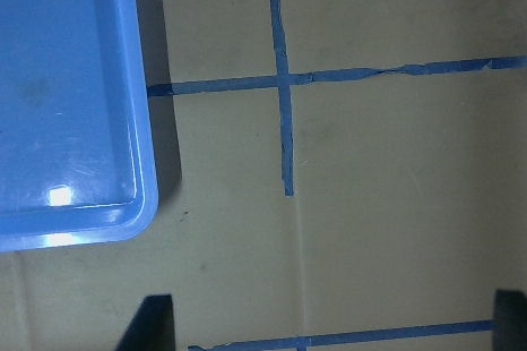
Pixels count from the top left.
With respect to the gripper tips, the lateral displacement of the blue tray located at 42,153 is 22.7 cm to the left.
